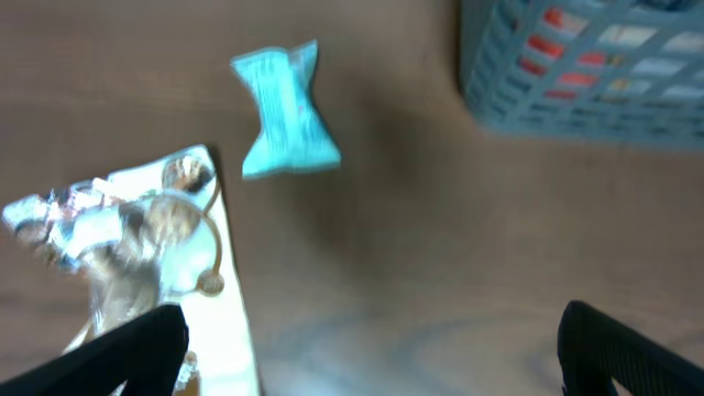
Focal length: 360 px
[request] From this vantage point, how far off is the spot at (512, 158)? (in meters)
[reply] 0.344 m
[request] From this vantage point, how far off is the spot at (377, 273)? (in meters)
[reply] 0.317 m
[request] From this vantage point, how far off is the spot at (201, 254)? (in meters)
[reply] 0.311 m
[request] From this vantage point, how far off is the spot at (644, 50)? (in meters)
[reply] 0.180 m
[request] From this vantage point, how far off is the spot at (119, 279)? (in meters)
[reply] 0.277 m
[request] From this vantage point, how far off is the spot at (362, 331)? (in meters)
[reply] 0.305 m
